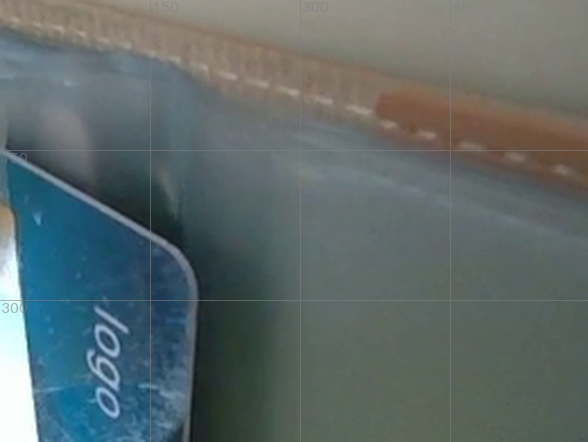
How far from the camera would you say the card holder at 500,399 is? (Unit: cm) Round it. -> 7 centimeters
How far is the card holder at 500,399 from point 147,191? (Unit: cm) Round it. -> 3 centimeters
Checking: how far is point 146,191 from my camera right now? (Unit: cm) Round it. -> 8 centimeters
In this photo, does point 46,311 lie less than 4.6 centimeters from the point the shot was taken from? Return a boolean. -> false
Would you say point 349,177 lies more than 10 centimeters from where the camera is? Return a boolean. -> false
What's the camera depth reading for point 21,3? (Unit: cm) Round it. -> 9 centimeters
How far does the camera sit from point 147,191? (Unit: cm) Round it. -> 8 centimeters
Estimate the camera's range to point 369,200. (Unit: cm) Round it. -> 7 centimeters
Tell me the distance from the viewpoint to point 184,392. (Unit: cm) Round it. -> 8 centimeters
